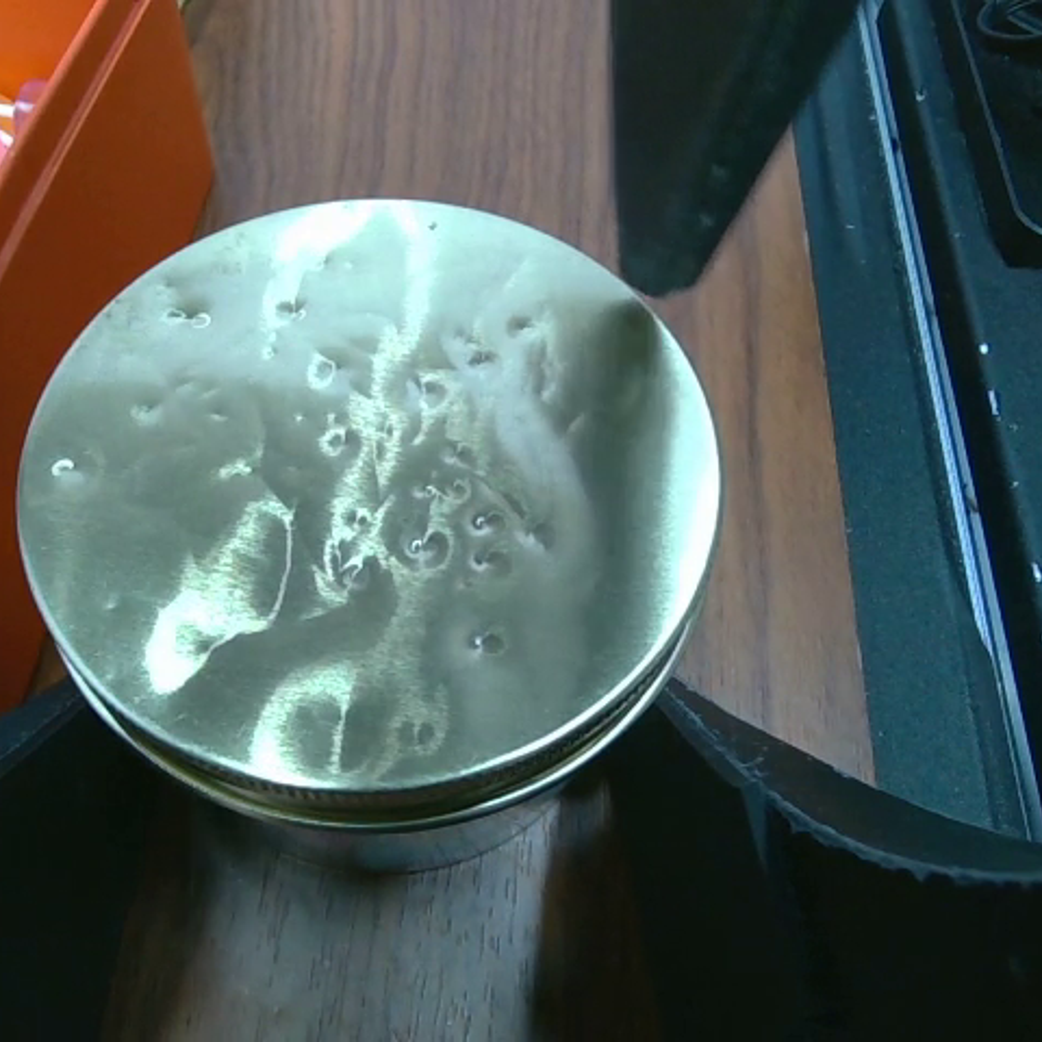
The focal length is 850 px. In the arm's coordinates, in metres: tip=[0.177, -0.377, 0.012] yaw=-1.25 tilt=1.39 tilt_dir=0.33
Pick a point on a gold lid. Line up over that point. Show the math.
Gold lid: at (367, 483)
Going straight down, the gripper lands at: (386, 667)
Offset right in the picture ~ 0.003 m
Offset up in the picture ~ -0.002 m
Picture right, in the arm's axes = (cos(yaw), sin(yaw)) = (cos(-1.25), sin(-1.25)) = (0.315, -0.949)
Picture up, in the arm's axes = (-sin(yaw), cos(yaw)) = (0.949, 0.315)
Move = offset right * picture right + offset up * picture up = 0.003 * (0.315, -0.949) + (-0.002) * (0.949, 0.315) = (-0.001, -0.003) m
New position = tip + move = (0.177, -0.377) + (-0.001, -0.003) = (0.176, -0.380) m
Length of the move = sqrt((-0.001)**2 + (-0.003)**2) = 0.003 m
Lined up already (within 0.02 m)? 0.003 < 0.02, so yes
